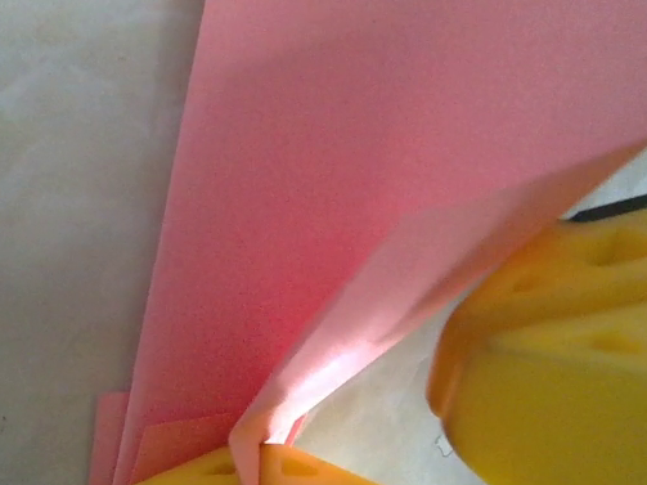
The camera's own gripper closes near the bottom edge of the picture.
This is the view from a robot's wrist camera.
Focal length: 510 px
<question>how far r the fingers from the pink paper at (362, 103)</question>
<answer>69 millimeters</answer>
